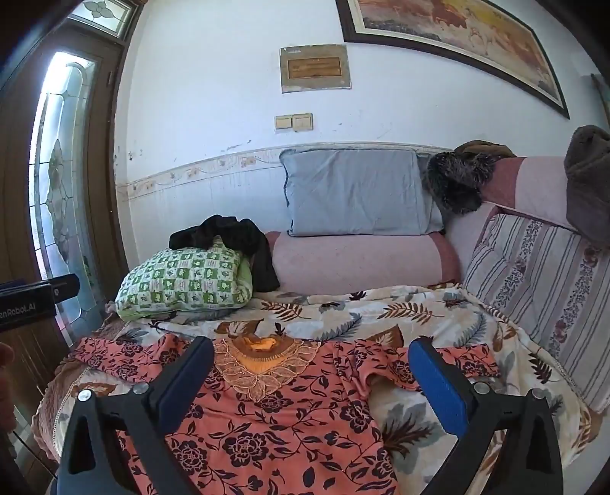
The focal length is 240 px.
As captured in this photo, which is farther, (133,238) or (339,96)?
(133,238)

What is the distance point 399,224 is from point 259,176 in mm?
657

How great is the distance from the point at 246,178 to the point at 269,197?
14.9cm

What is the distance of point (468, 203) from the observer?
0.829 m

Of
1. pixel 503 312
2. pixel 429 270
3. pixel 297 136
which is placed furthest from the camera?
pixel 297 136

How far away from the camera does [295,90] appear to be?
89.3 centimetres

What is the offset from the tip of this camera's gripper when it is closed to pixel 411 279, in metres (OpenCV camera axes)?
(0.381, 0.008, 0.694)

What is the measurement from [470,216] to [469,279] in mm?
289

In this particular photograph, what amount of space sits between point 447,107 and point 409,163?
0.493 meters

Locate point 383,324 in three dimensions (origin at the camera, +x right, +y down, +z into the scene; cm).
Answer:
(20.9, 16.2, 62.8)

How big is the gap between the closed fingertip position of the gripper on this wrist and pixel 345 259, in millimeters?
741

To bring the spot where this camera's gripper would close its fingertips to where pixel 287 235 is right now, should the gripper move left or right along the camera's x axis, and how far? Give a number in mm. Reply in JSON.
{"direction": "left", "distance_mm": 92}

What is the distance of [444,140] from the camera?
3.041ft

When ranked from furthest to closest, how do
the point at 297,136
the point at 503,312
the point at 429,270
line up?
1. the point at 297,136
2. the point at 429,270
3. the point at 503,312

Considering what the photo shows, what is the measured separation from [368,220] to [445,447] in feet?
2.683

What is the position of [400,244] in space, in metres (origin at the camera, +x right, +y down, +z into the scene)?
(0.356, -0.091, 0.872)

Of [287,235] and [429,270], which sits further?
[287,235]

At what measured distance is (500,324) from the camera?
1.779 feet

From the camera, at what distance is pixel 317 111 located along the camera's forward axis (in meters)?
0.925

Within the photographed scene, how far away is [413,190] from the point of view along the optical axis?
90.0cm

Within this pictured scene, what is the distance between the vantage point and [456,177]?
0.816m

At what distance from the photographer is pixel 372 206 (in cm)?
90.6

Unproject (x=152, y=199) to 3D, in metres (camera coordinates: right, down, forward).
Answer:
(-0.861, -0.374, 1.041)

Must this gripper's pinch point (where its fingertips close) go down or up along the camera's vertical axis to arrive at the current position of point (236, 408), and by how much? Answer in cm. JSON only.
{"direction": "down", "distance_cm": 21.1}

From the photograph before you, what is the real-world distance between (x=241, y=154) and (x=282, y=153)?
20.1 centimetres

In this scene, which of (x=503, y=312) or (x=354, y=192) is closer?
(x=503, y=312)

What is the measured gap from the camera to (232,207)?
3.436 feet
